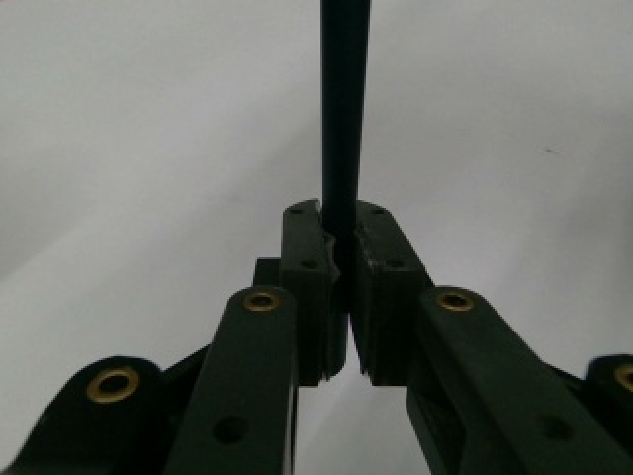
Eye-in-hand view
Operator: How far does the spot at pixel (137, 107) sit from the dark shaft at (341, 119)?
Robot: 7 in
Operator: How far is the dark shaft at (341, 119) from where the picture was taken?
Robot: 3 in
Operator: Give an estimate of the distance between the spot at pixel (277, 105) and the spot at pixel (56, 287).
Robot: 5 in
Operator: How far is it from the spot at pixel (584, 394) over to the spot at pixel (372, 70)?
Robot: 9 in
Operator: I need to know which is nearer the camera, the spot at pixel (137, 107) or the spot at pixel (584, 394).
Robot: The spot at pixel (584, 394)
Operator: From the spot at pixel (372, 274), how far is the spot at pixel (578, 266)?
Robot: 5 in
